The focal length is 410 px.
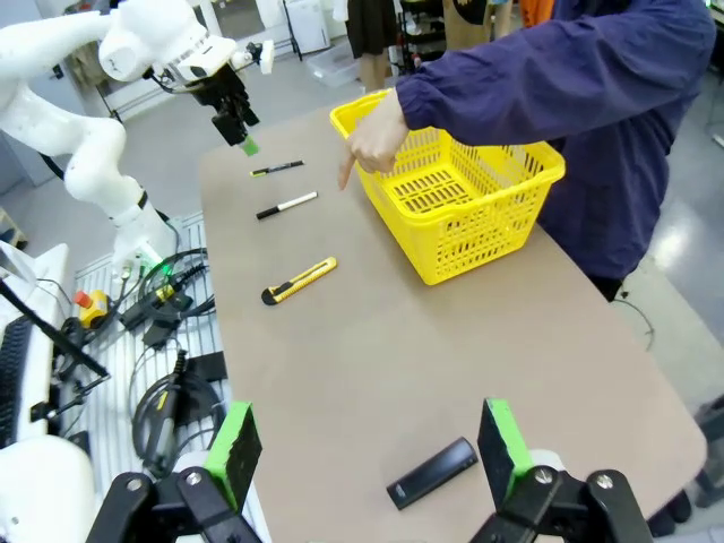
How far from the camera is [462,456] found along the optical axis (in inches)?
17.16

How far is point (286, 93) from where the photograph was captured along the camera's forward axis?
10.695ft

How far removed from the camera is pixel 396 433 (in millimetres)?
519

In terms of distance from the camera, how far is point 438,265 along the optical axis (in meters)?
0.600

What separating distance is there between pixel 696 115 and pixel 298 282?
3.622 meters

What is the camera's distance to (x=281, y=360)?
0.619m

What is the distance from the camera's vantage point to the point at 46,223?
2.852 m

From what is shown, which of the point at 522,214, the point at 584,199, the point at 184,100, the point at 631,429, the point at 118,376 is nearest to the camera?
the point at 631,429

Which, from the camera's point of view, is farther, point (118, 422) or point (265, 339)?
point (118, 422)

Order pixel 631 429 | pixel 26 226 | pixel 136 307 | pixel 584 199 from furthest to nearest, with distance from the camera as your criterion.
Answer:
pixel 26 226 → pixel 136 307 → pixel 584 199 → pixel 631 429

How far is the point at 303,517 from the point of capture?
464 millimetres

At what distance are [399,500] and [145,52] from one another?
70.7 centimetres

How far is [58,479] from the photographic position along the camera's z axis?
380 mm

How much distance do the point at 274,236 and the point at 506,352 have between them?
48.5 centimetres

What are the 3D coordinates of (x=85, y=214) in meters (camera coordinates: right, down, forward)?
(-2.239, -0.550, 2.766)

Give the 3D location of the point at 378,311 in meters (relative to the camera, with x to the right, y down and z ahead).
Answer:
(0.027, 0.047, 0.646)

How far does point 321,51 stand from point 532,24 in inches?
89.55

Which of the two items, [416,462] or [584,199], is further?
[584,199]

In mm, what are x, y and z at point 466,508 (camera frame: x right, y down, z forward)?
(130, 279, 441)

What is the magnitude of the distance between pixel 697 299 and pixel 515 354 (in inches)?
66.01

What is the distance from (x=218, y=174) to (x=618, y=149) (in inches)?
34.99

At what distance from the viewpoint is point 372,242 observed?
2.423ft

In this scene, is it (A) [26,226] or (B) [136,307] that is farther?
(A) [26,226]
